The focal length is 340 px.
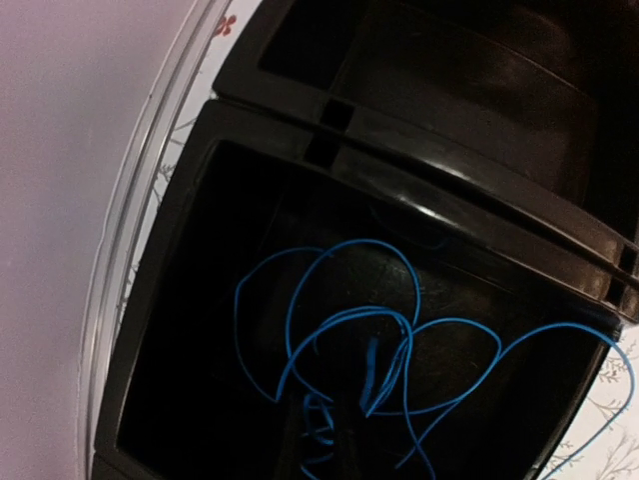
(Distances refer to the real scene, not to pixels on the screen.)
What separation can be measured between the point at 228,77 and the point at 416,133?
0.163 ft

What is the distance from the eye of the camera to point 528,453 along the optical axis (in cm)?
10.5

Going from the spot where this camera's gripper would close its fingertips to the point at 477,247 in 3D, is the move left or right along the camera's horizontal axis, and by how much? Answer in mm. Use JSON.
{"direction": "right", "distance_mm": 38}

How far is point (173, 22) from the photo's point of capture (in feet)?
0.677

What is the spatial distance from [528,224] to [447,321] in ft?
0.279

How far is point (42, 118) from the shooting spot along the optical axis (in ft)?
0.448

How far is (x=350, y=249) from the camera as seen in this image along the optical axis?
152mm

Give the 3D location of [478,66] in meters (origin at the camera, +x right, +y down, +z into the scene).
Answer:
(0.084, -0.087, 0.148)

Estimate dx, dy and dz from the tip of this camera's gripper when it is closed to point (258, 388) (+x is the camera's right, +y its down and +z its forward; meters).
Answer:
(-0.029, 0.022, 0.059)

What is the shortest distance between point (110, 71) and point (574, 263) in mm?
249

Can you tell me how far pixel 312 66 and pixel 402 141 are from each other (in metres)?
0.063

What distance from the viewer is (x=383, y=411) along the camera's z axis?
146 millimetres

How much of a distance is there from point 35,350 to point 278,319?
0.181 m

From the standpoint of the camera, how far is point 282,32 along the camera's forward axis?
8.3cm

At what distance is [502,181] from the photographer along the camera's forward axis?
0.237ft

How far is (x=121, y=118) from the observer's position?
200 mm

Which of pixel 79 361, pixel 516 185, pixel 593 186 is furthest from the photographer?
pixel 79 361

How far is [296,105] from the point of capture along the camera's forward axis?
0.078m

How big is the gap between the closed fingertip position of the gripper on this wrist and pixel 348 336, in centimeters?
5.9

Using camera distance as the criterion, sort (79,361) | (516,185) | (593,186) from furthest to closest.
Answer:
(79,361) → (593,186) → (516,185)

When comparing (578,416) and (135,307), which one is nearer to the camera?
(135,307)

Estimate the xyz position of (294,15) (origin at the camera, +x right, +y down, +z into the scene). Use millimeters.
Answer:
(-6, -63, 84)

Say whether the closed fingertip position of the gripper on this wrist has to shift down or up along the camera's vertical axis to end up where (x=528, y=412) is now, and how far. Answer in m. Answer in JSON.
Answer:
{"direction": "down", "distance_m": 0.029}

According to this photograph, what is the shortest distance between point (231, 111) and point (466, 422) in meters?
0.171

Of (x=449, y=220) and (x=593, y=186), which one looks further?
(x=593, y=186)

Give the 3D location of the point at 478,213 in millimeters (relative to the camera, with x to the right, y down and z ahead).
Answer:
(38, -5, 74)

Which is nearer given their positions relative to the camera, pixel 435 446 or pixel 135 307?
pixel 135 307
